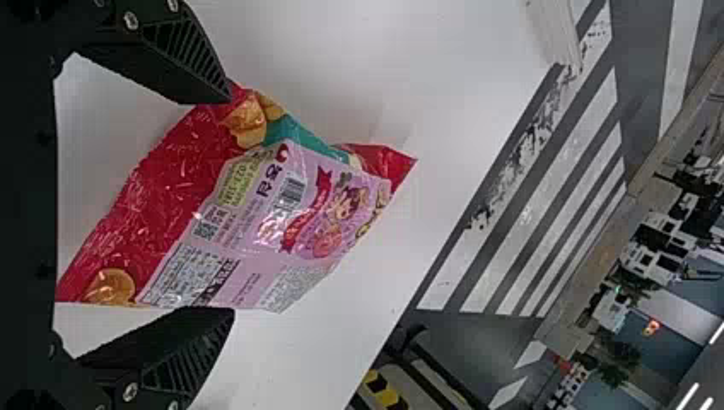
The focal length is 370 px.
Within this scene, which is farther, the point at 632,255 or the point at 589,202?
the point at 632,255

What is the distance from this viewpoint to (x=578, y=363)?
11.864 meters

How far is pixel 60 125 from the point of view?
0.666 ft

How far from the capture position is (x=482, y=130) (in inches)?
19.76

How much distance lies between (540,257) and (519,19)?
3.902m

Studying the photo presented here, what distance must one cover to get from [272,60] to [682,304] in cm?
1461.1

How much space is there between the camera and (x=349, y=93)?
0.328 metres

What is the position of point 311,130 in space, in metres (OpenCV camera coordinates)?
(-0.048, -0.063, 0.320)

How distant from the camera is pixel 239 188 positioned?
217 mm

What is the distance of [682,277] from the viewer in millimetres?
8217

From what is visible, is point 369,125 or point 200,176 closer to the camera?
point 200,176

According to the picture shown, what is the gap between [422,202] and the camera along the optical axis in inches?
19.18

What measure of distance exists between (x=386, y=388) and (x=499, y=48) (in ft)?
7.433

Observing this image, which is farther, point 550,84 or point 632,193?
point 632,193

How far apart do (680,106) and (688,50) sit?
148.1cm

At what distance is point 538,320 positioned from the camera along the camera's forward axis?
552.5 centimetres

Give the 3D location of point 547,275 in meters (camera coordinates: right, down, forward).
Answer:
(2.188, 0.885, 4.504)

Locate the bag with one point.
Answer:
[282, 212]
